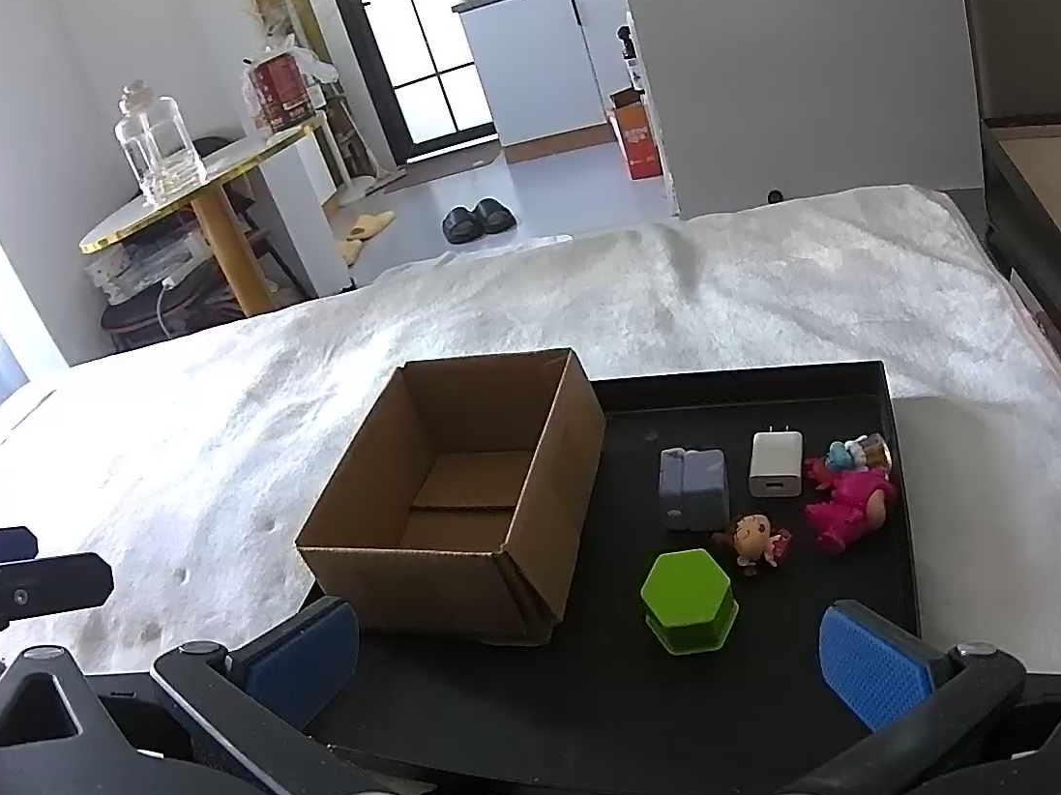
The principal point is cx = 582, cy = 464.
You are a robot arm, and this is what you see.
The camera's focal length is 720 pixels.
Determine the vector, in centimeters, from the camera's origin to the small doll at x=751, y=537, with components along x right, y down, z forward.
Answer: 9.9, 6.8, 42.3
